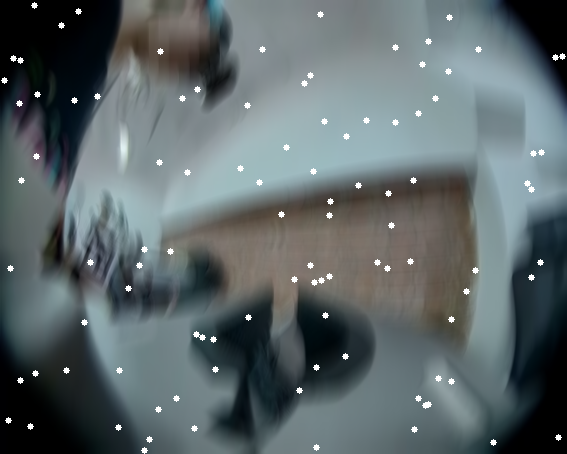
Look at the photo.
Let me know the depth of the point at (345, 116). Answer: 58.4 cm or so.
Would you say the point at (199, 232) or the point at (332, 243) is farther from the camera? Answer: The farther one is the point at (199, 232).
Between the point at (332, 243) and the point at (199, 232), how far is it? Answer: Close to 157.3 cm.
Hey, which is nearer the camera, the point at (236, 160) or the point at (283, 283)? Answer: The point at (283, 283) is closest.
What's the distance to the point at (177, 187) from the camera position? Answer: The depth is 221.4 cm.
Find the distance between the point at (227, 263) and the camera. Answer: It's about 109.1 cm away.
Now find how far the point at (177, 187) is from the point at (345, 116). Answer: I'd say 301.0 cm.
